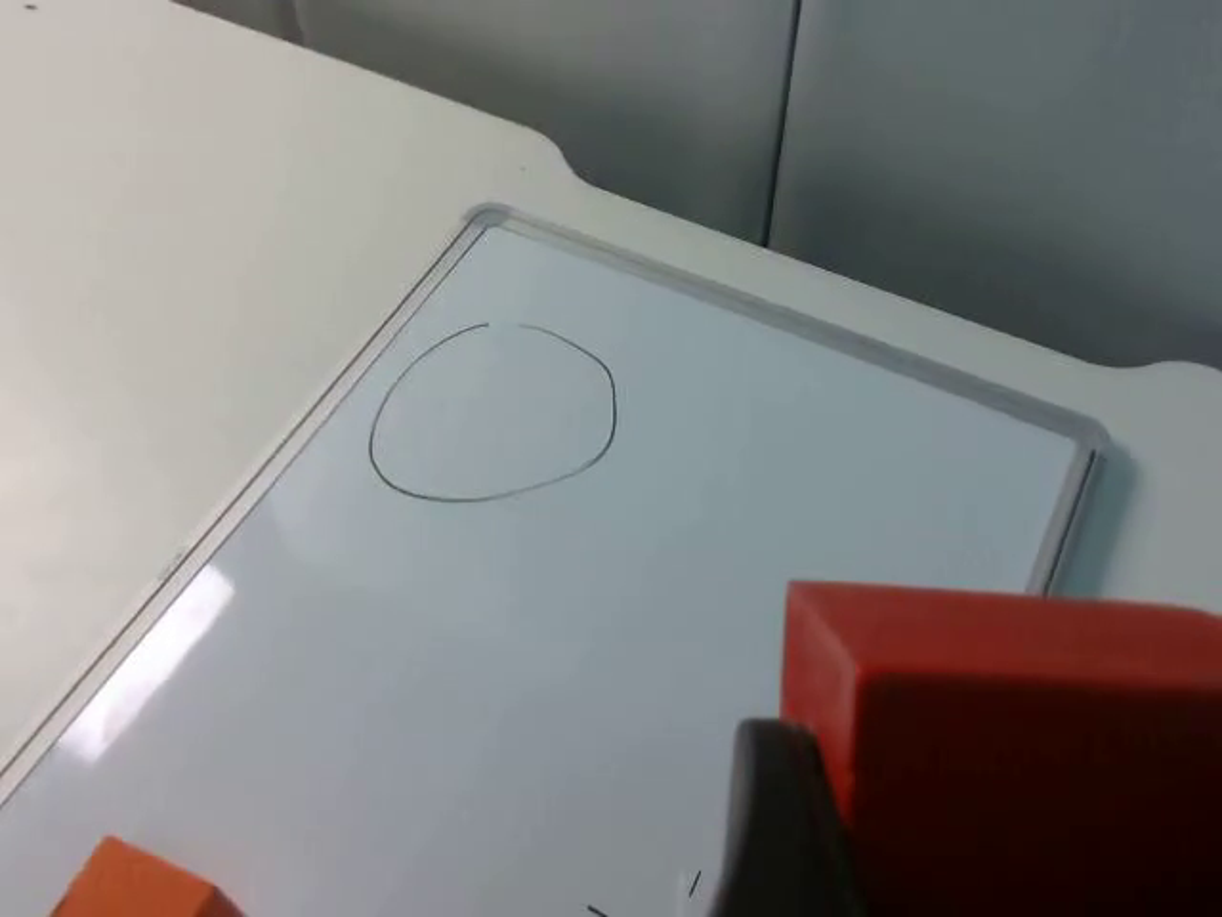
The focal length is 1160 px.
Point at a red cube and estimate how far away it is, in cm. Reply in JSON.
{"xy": [1022, 734], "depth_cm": 9.5}
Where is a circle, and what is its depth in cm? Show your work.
Pixel: (493, 413)
Edges: (377, 412), (617, 412)
Apparent size = 617 - 377 = 240 px
Real size ≈ 13.0 cm
Distance = focal length × real size / apparent size = 1160 × 13.0 / 240 = 62.8 cm
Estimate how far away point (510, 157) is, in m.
0.765
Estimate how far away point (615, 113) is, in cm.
78.8
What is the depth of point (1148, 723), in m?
0.095
